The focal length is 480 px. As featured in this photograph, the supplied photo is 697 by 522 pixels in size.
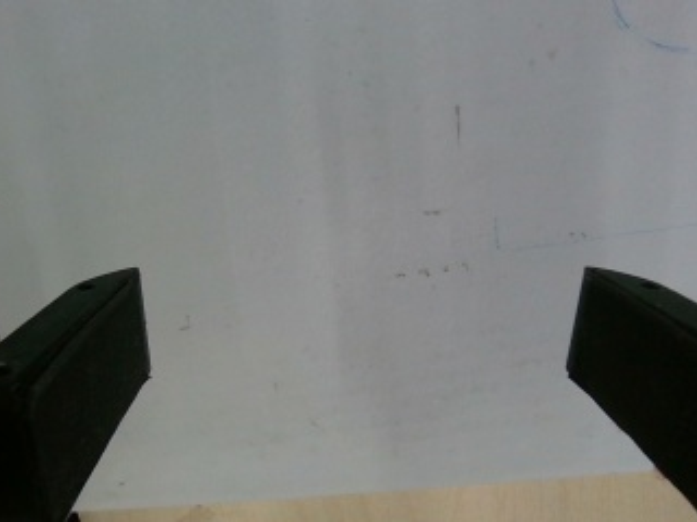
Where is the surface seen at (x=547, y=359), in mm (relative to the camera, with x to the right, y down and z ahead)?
(94, 47, 232)

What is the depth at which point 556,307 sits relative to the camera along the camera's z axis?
0.226m

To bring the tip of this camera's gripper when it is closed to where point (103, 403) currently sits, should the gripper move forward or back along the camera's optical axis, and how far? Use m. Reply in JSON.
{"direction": "back", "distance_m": 0.036}

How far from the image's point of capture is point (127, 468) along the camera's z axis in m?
0.247

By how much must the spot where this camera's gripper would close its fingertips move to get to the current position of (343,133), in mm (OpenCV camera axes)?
(-3, -62, 93)

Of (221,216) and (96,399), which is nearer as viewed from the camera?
(96,399)

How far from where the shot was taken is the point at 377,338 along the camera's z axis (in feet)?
0.751

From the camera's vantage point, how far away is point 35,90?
0.200m

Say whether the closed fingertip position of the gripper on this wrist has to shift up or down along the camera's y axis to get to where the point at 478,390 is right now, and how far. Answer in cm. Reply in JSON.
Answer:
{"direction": "down", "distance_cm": 5.7}

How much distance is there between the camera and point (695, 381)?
0.072 meters

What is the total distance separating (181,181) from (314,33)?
0.086 metres

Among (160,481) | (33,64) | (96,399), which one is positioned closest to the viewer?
(96,399)

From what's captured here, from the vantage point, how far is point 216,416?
0.785 ft

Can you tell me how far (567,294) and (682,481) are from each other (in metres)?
0.157

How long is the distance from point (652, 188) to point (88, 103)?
249mm

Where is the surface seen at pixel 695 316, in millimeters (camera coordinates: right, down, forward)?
(54, 9, 78)

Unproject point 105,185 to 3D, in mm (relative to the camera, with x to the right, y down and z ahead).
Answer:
(-112, -35, 210)

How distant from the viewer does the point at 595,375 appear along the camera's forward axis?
0.313ft

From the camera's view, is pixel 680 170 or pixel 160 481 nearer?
pixel 680 170

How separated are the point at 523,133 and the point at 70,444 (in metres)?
0.199

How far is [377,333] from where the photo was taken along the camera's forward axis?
0.228 m

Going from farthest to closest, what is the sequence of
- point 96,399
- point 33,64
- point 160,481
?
point 160,481 > point 33,64 > point 96,399

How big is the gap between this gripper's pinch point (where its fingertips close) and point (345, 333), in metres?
0.119

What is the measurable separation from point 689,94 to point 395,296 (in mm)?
147

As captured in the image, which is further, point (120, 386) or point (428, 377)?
point (428, 377)

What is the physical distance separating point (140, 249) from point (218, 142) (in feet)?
0.208

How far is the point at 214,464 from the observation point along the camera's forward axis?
0.808 feet
